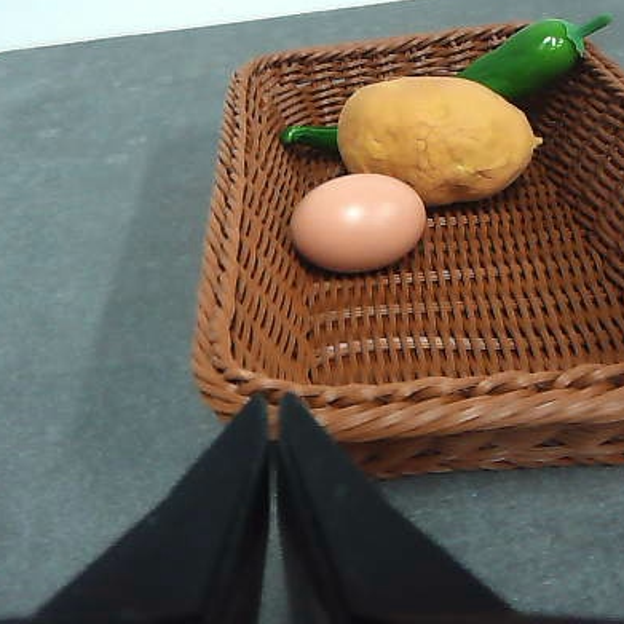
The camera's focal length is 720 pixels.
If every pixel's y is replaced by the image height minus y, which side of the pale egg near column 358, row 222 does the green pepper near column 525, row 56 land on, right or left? Right.
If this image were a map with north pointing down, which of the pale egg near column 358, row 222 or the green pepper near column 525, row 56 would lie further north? The pale egg.
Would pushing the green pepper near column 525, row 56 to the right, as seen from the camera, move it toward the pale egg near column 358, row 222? No.
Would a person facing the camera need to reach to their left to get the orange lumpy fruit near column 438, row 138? Yes.
